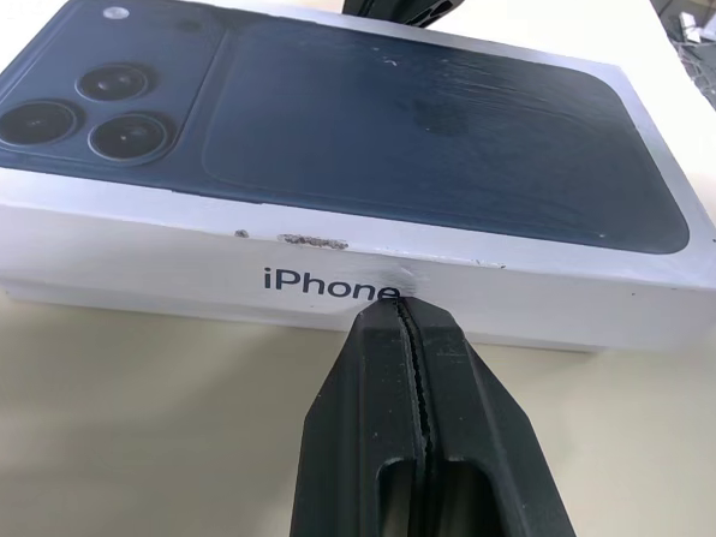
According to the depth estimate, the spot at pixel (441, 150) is 11.5 cm from the camera.
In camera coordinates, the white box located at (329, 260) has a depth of 9.4 cm.
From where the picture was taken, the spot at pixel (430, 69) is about 14.1 cm away.
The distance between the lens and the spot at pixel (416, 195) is 10.3 cm.
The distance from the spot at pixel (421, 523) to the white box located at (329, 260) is 5.0 cm.
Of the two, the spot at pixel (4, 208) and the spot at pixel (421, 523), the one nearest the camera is the spot at pixel (421, 523).
